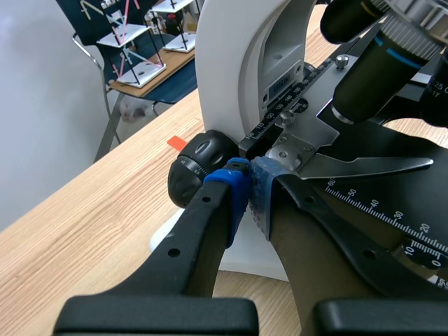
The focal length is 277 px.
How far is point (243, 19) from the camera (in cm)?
13.8
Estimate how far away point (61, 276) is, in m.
0.319
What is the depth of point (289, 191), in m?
0.096
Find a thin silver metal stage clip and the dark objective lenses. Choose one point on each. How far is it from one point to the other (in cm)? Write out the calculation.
Thin silver metal stage clip: pixel (350, 167), depth ≈ 13.0 cm
Dark objective lenses: pixel (364, 84), depth ≈ 11.2 cm
Offset in the image plane ≈ 3.4 cm
Depth offset = 13.0 − 11.2 = 1.8 cm
Total distance = √(offset in the image plane² + depth offset²) = √(3.4² + 1.8²) = 3.8 cm
